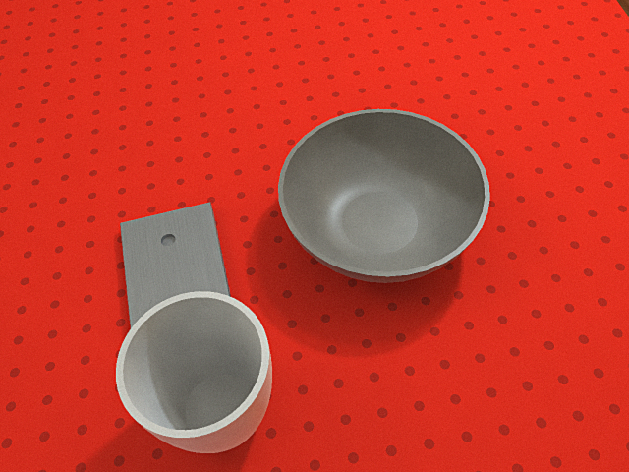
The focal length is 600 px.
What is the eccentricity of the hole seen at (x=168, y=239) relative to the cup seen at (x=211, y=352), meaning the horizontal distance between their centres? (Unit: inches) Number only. 5
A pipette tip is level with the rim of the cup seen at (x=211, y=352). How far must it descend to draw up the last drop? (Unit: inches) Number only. 3
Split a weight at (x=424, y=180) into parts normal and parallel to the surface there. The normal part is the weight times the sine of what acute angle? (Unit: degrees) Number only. 51
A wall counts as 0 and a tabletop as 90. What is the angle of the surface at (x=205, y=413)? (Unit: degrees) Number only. 90
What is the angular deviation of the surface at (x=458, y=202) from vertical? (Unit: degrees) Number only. 38
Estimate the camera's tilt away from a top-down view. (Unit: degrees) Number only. 33
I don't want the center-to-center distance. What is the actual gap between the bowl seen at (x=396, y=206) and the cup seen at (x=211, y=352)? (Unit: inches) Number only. 2
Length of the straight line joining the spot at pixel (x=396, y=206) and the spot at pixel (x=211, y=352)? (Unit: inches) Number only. 6
